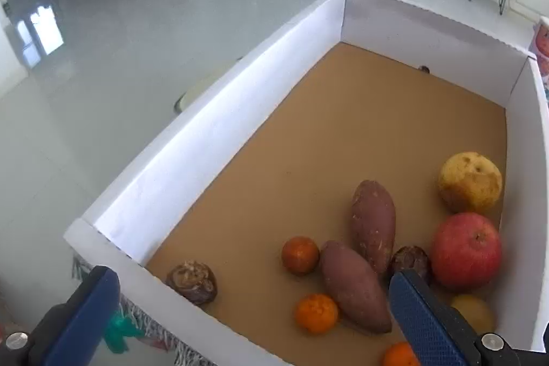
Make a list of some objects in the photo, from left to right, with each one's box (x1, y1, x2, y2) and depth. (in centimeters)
purple sweet potato: [320, 241, 392, 333]; 22.7 cm
purple sweet potato: [350, 180, 396, 276]; 26.0 cm
red pomegranate: [430, 212, 501, 293]; 21.7 cm
yellow-green round fruit: [438, 152, 503, 213]; 26.4 cm
yellow-green round fruit: [451, 294, 496, 336]; 19.7 cm

